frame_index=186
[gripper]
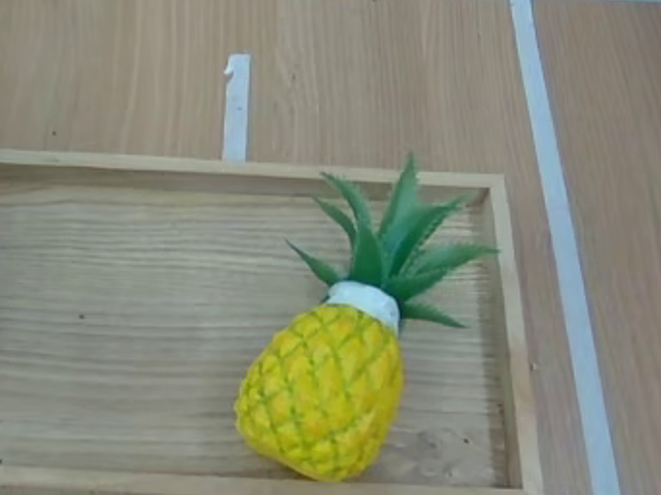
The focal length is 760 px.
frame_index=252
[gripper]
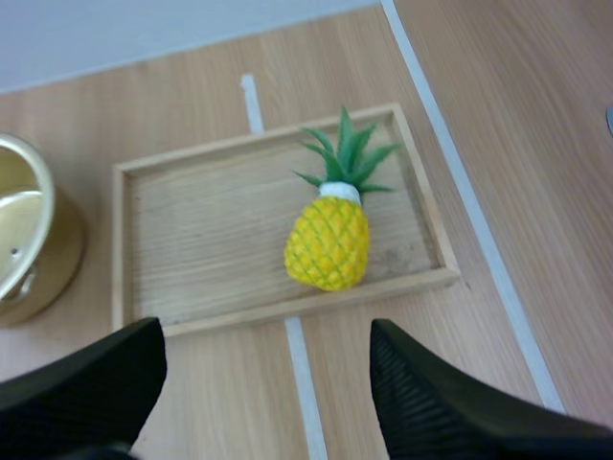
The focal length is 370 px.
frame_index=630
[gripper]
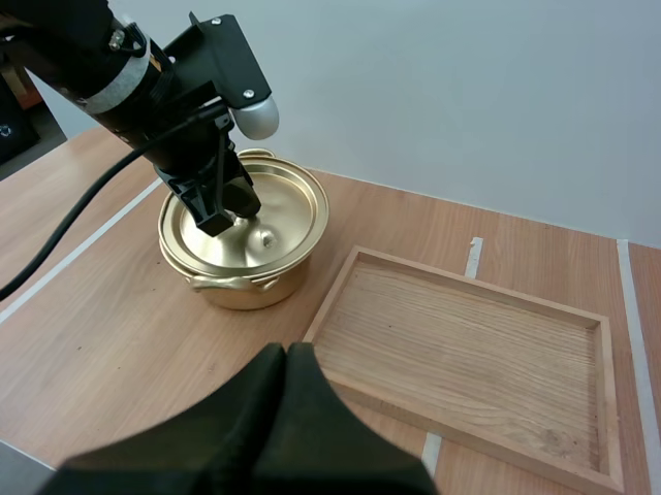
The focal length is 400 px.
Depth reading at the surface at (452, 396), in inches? 13.6 inches.
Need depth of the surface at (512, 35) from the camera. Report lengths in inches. 15.2 inches.
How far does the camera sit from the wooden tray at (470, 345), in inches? 15.0 inches.
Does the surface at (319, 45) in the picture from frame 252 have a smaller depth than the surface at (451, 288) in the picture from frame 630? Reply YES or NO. YES.
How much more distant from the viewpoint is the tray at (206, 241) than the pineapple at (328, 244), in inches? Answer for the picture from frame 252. 2.5 inches.
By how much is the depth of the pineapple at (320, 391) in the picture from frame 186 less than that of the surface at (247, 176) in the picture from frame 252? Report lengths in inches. 1.7 inches.
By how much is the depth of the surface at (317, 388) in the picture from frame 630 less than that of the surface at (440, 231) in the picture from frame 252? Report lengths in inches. 7.6 inches.
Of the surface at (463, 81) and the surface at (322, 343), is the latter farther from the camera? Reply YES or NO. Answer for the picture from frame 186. NO.
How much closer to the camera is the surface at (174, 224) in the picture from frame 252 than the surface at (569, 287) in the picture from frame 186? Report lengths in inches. 2.9 inches.
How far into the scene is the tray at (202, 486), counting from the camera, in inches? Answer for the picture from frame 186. 11.2 inches.
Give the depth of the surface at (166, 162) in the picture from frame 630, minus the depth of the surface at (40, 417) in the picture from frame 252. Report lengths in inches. 9.0 inches.
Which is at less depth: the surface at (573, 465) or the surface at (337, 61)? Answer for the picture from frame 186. The surface at (573, 465).
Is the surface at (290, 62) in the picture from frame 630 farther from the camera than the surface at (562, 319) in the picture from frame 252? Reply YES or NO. YES.
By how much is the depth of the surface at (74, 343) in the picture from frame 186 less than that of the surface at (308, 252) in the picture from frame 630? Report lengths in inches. 2.4 inches.
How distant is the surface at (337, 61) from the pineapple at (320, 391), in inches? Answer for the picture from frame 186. 9.1 inches.
